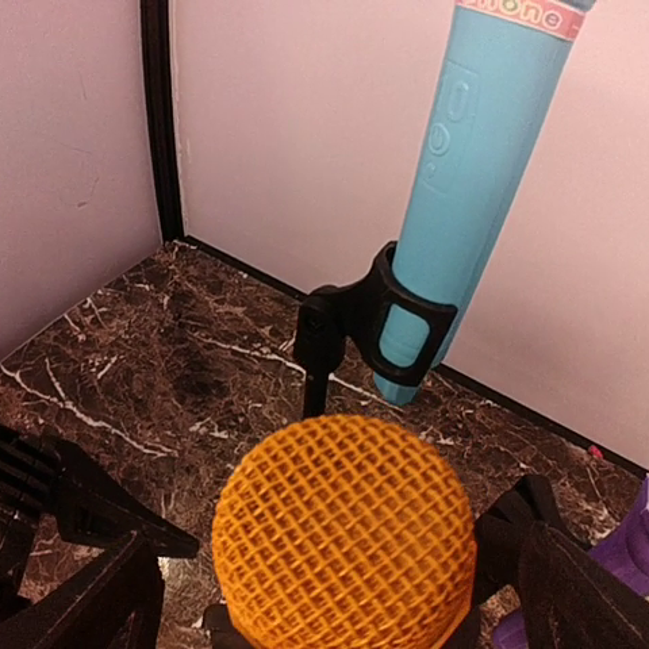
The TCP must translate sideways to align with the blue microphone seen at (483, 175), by 4.1 cm to the right.
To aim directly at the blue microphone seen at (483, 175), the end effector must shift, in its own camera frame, up.
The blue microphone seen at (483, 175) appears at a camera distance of 12.5 cm.
